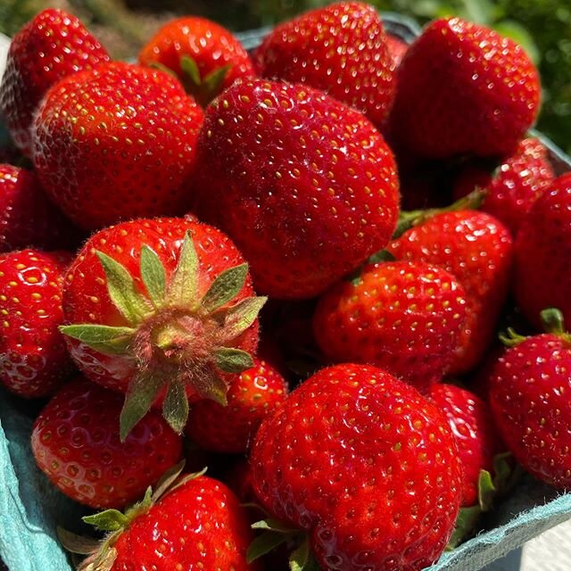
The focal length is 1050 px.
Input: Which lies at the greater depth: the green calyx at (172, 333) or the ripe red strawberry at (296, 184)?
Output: the ripe red strawberry
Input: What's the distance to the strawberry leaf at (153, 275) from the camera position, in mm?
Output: ~163 millimetres
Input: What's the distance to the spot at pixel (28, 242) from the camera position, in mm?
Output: ~208 millimetres
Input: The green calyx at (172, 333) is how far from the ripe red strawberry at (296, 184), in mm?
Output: ~41 millimetres
